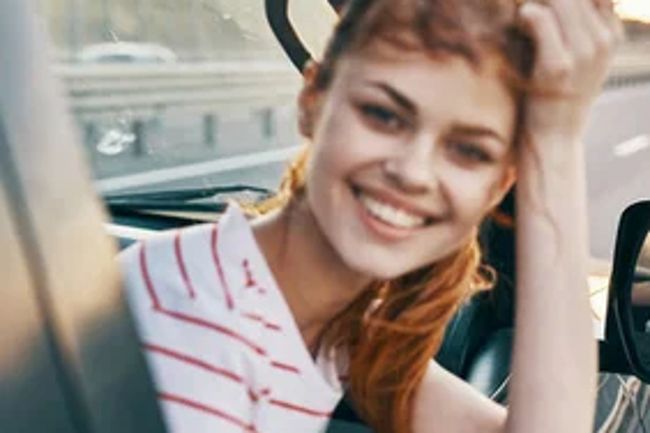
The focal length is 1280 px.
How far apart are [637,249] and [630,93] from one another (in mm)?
42889

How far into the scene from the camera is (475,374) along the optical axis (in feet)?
6.84

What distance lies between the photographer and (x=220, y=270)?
1486mm

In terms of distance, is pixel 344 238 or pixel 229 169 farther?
pixel 229 169

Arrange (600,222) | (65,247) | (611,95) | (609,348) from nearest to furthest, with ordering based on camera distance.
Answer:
(65,247) → (609,348) → (600,222) → (611,95)

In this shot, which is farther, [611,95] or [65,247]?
[611,95]

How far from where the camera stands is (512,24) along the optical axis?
4.83ft

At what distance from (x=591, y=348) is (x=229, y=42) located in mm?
1175

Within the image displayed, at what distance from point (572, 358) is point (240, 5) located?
3.39 ft

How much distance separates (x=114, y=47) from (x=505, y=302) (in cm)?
94

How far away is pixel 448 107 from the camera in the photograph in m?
1.46

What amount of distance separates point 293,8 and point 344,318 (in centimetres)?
78

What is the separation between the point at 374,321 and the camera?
1.64 m

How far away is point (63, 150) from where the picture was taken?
0.96 meters

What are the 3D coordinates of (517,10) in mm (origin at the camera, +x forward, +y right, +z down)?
(1489, 223, -239)

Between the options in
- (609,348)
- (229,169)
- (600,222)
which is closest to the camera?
(609,348)

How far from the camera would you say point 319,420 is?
1.60 meters

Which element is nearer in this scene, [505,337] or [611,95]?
[505,337]

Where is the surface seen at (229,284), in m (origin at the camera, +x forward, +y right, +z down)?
(1.48, -0.11, 0.08)

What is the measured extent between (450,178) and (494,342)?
0.77 metres

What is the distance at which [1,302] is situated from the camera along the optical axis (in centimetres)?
84

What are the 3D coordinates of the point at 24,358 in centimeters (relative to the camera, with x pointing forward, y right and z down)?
(86, -20, 9)

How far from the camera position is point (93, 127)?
2207 millimetres
